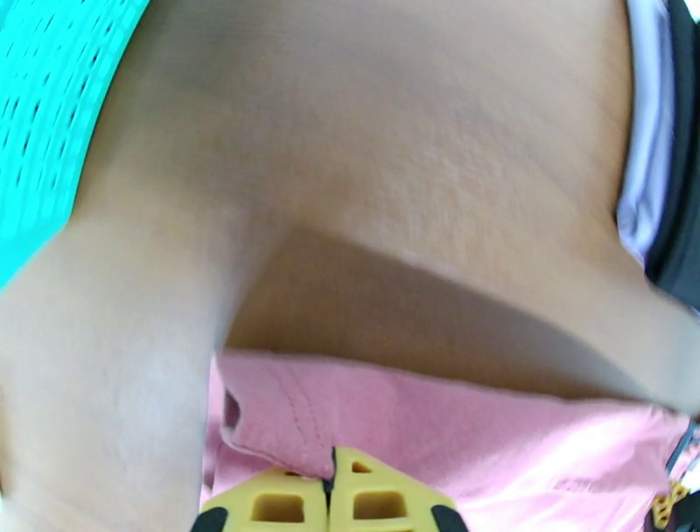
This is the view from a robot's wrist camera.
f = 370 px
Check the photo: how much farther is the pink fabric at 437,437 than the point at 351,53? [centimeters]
3.1 cm
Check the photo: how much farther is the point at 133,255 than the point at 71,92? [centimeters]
5.1 cm
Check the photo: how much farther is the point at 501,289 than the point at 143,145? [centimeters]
2.9 cm
